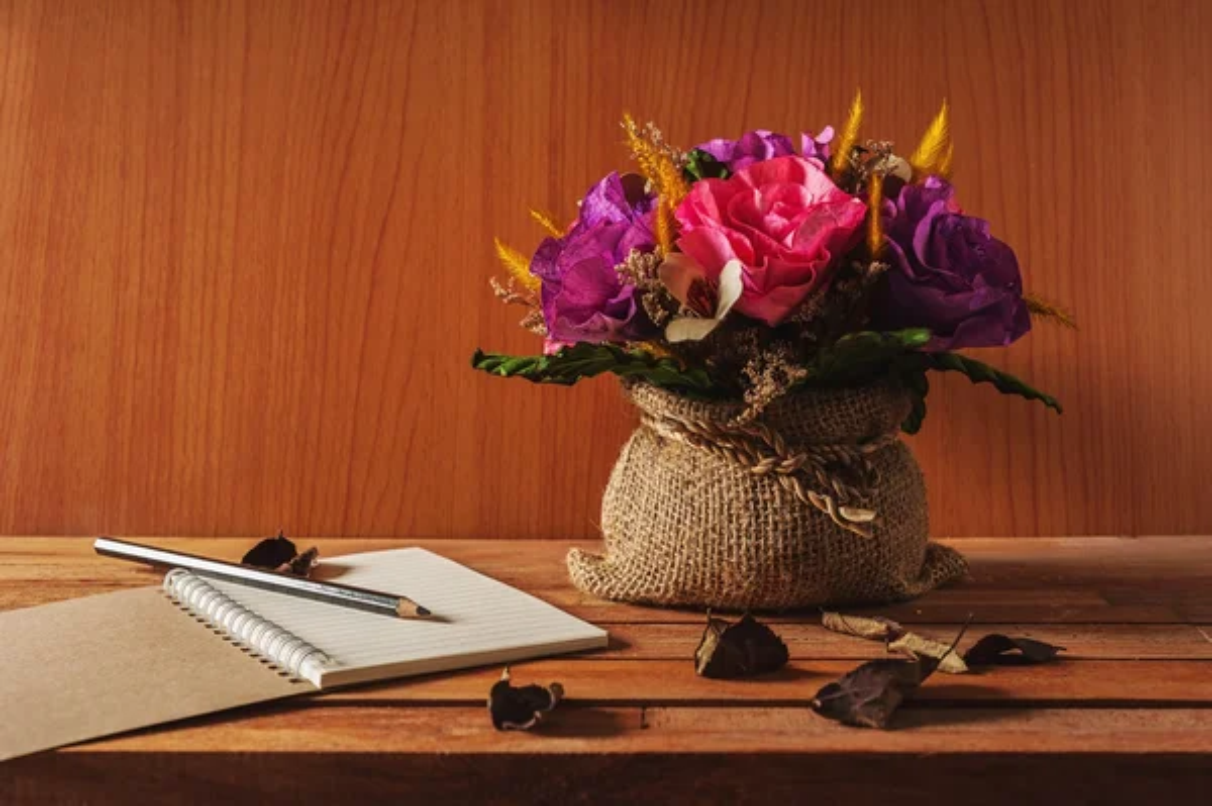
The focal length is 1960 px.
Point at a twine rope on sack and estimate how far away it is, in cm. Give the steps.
Pixel: (790, 463)
Endpoints: (643, 415), (869, 487)
Size in pixels = √((869 − 643)² + (487 − 415)²) = 237 px
Real size ≈ 11.6 cm
Depth = focal length × real size ÷ size in pixels = 1960 × 11.6 ÷ 237 = 95.9 cm
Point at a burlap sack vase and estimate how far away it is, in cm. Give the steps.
Pixel: (766, 504)
Endpoints: (604, 512), (924, 499)
Size in pixels = √((924 − 604)² + (512 − 499)²) = 320 px
Real size ≈ 15.8 cm
Depth = focal length × real size ÷ size in pixels = 1960 × 15.8 ÷ 320 = 96.8 cm
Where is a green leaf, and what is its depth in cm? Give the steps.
Pixel: (594, 366)
Endpoints: (471, 360), (710, 378)
Size in pixels = √((710 − 471)² + (378 − 360)²) = 240 px
Real size ≈ 12.1 cm
Depth = focal length × real size ÷ size in pixels = 1960 × 12.1 ÷ 240 = 98.8 cm
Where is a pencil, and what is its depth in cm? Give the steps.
Pixel: (267, 578)
Endpoints: (93, 542), (429, 615)
Size in pixels = √((429 − 93)² + (615 − 542)²) = 344 px
Real size ≈ 16.7 cm
Depth = focal length × real size ÷ size in pixels = 1960 × 16.7 ÷ 344 = 95.2 cm
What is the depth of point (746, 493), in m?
0.959
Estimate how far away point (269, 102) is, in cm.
121.5
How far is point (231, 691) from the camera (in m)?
0.835
